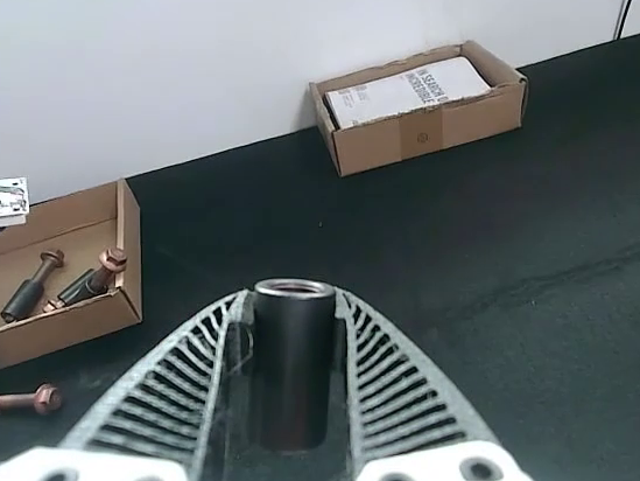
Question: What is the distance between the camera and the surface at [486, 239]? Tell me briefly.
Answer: Depth: 403 millimeters.

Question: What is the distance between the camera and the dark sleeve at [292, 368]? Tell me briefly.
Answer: Depth: 121 millimeters.

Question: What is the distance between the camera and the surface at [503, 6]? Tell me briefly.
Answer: Depth: 543 millimeters.

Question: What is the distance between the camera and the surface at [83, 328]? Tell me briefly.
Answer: Depth: 385 millimeters.

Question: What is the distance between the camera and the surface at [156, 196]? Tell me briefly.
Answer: Depth: 525 millimeters.

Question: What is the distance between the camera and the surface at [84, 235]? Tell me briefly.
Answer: Depth: 493 millimeters.

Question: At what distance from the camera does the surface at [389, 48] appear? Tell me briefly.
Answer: 542 millimeters from the camera.

